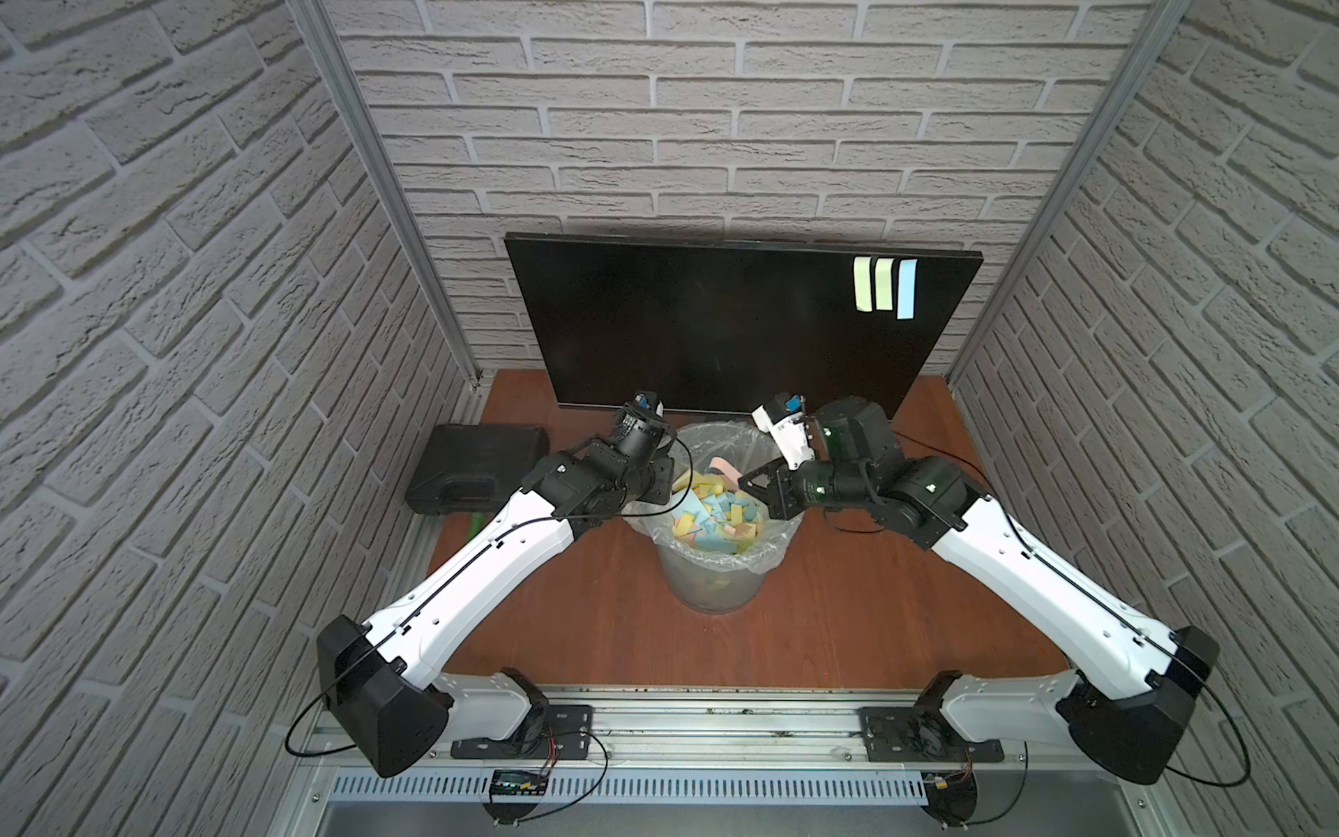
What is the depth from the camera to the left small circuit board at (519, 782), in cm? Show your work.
Actual span ≈ 8.9 cm
Opposite edges: (489, 782), (549, 782)
Apparent span = 549 − 489 = 60 px
Focal length ≈ 510 px
Depth = focal length × actual span ÷ apparent span = 510 × 8.9 ÷ 60 = 75.7 cm
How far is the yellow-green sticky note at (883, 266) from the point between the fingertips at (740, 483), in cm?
34.1
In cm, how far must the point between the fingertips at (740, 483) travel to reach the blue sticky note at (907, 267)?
35.5
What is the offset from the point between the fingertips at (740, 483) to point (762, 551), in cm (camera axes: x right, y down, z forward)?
2.3, 8.3, -4.5
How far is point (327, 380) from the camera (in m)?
0.763
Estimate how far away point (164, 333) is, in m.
0.518
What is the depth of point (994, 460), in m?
1.114
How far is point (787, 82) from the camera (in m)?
0.782
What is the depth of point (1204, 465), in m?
0.657
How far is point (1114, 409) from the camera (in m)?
0.796
